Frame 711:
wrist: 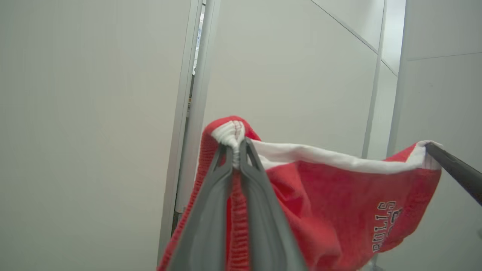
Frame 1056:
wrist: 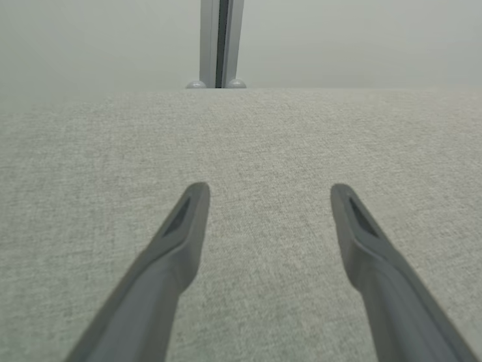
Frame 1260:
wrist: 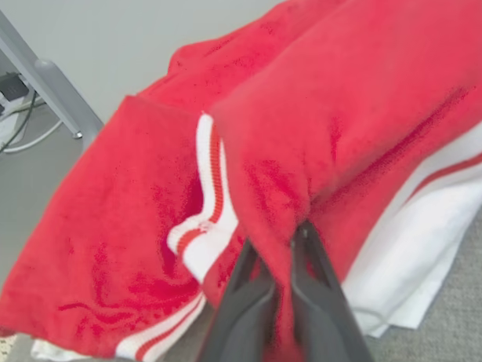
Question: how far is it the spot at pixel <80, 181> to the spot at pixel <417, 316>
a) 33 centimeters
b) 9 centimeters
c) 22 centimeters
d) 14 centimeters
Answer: d)

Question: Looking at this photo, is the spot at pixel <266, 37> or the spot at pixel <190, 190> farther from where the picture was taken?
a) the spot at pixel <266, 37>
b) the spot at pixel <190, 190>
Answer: a)

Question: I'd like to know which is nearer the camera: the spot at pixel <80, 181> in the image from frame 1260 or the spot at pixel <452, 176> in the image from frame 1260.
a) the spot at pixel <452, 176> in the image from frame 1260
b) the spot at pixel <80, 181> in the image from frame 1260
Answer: a)

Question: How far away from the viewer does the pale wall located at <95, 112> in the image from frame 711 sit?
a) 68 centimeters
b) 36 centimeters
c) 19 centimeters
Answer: b)

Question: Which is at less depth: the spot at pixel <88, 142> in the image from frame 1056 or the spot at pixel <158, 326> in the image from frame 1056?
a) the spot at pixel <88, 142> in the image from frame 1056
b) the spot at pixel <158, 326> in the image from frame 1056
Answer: b)

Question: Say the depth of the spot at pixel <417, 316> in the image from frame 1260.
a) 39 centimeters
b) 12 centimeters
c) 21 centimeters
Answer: b)

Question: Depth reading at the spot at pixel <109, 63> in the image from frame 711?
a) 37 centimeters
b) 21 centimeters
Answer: a)

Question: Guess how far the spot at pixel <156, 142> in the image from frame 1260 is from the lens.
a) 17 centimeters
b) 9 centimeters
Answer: a)

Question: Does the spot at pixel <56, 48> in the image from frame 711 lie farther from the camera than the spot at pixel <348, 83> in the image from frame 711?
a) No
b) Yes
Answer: a)

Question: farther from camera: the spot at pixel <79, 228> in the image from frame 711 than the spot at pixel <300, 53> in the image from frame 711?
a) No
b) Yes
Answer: a)

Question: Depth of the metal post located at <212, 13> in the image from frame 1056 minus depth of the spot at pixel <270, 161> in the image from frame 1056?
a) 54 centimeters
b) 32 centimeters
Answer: b)

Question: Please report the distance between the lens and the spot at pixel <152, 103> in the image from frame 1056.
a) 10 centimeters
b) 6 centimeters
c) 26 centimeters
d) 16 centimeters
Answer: c)

